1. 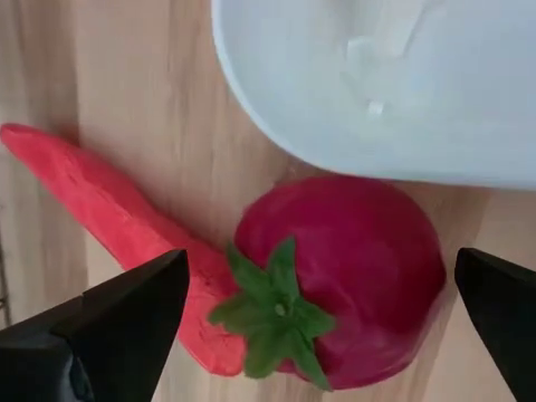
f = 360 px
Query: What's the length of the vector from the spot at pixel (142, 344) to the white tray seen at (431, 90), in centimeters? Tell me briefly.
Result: Around 11.6 cm, point to point.
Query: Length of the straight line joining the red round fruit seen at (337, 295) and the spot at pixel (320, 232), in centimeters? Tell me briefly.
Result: My estimate is 1.6 cm.
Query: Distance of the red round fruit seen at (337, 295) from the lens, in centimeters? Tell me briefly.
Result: It's roughly 8.8 cm from the lens.
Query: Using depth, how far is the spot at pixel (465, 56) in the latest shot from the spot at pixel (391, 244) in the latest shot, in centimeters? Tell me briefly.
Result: My estimate is 7.2 cm.
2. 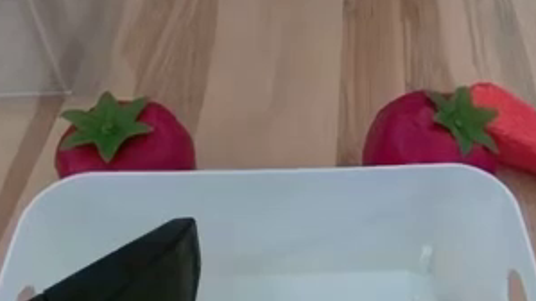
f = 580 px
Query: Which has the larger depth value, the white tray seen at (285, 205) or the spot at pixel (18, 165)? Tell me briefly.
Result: The spot at pixel (18, 165), I'd say.
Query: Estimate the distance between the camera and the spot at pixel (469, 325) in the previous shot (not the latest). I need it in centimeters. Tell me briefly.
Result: Depth: 14.2 cm.
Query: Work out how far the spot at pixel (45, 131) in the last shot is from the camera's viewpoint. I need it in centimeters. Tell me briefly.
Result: The depth is 37.5 cm.
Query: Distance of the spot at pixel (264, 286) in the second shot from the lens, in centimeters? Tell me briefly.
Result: I'd say 29.4 cm.
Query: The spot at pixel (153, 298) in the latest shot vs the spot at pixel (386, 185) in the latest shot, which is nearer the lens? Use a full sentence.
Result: The spot at pixel (153, 298) in the latest shot is in front.
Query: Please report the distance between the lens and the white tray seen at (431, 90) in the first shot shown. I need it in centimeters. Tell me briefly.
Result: Its depth is about 12.1 cm.
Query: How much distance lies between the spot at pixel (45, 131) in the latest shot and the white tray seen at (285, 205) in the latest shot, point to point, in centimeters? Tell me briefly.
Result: Around 18.8 cm, point to point.
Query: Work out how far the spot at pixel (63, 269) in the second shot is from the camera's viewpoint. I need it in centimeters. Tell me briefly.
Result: Depth: 25.7 cm.
